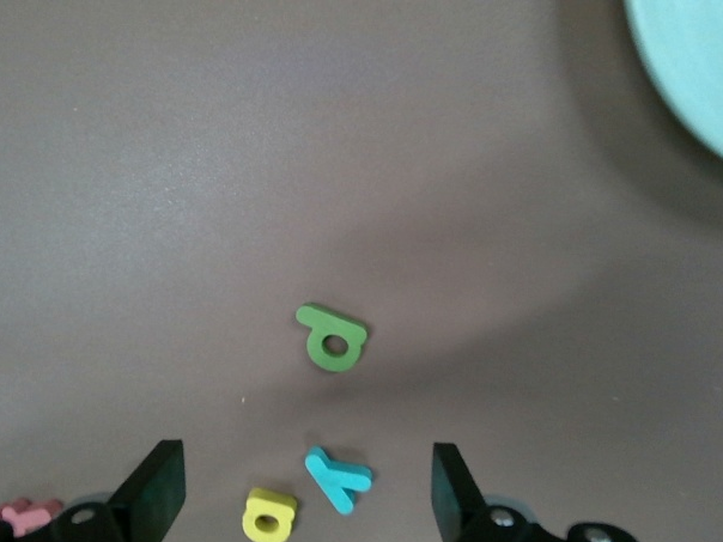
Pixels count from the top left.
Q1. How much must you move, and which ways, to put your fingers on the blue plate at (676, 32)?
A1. Right 13.2 cm, up 15.1 cm, forward 1.9 cm.

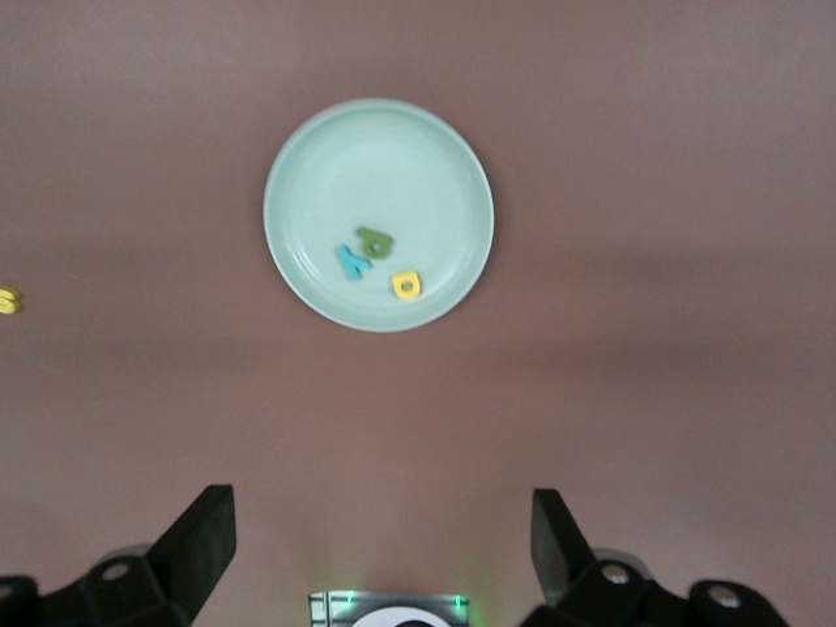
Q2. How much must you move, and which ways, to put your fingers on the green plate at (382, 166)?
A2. Left 2.0 cm, up 15.6 cm, forward 29.2 cm.

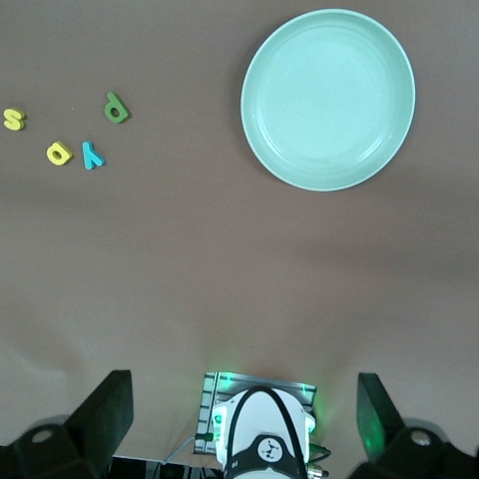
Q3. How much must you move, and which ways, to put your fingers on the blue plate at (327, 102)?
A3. Right 7.7 cm, up 18.8 cm, forward 31.2 cm.

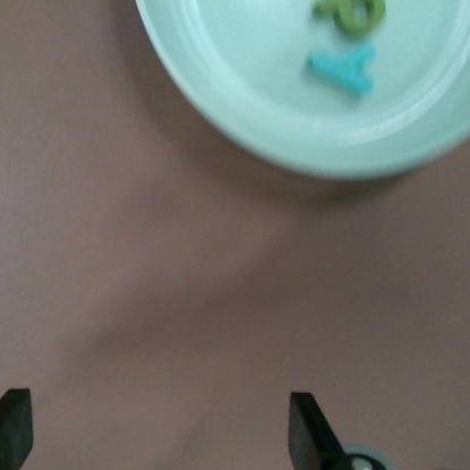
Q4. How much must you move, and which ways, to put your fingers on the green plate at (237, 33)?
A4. Right 3.2 cm, up 15.1 cm, forward 5.8 cm.

